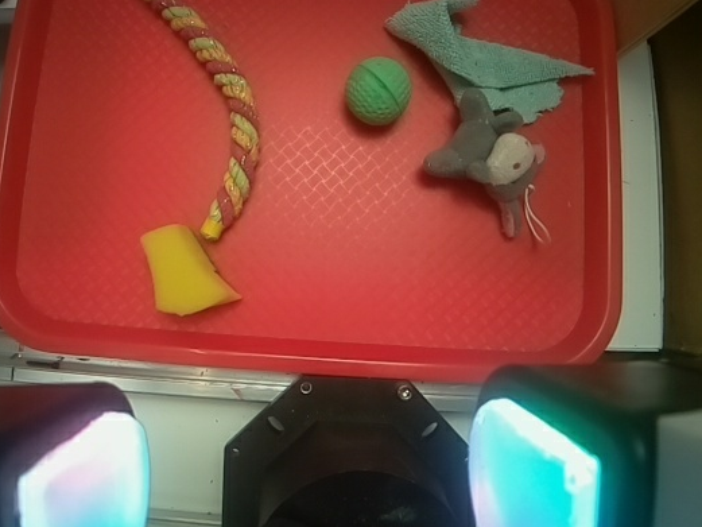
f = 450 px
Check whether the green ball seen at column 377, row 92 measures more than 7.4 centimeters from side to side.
no

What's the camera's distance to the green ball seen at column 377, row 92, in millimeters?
262 millimeters

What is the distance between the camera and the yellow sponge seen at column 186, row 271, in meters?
0.258 meters

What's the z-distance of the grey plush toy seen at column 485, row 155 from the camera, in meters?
0.258 meters

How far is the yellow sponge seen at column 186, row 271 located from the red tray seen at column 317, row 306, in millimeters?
84 millimeters

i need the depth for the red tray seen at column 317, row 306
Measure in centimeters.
28.3 centimeters

